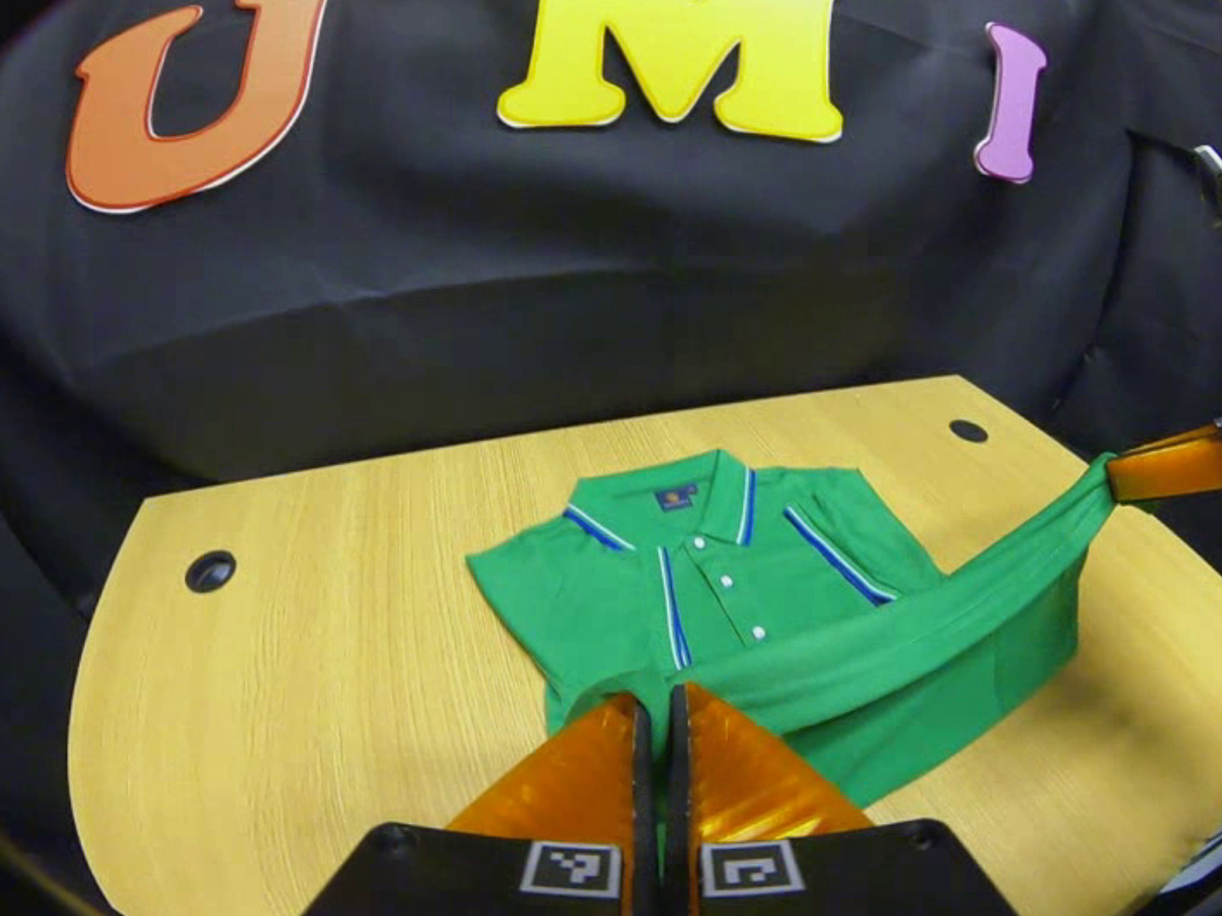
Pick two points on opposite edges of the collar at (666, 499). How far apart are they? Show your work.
True size ≈ 15.3 cm
Edge pixels: (569, 503), (754, 497)
Size in pixels = √((754 - 569)² + (503 - 497)²) = 185 px
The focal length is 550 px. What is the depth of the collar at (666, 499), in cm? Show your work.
Distance from the camera = focal length × true size / size in pixels = 550 × 15.3 / 185 = 45.5 cm
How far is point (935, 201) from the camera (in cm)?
51.4
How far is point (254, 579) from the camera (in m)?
0.338
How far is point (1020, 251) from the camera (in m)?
0.617
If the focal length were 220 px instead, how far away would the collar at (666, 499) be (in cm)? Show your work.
Distance from the camera = focal length × true size / size in pixels = 220 × 15.3 / 185 = 18.2 cm
